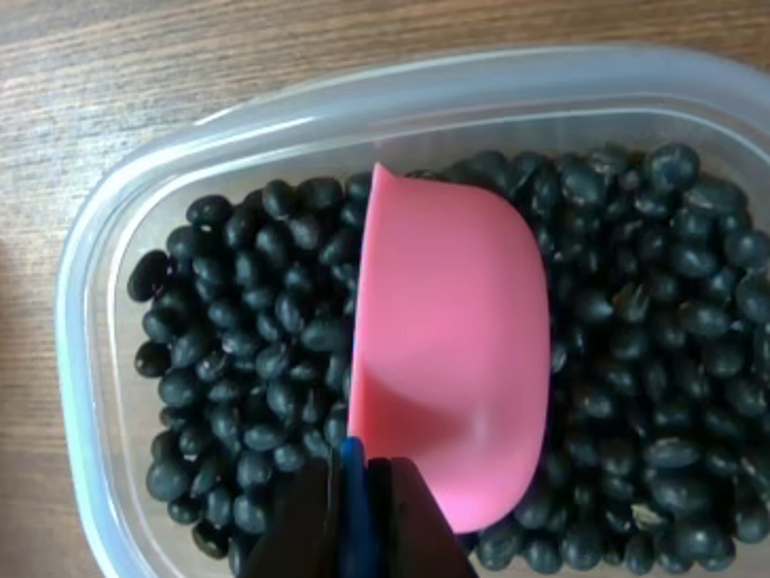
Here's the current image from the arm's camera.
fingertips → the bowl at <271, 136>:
68mm
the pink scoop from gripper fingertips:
31mm
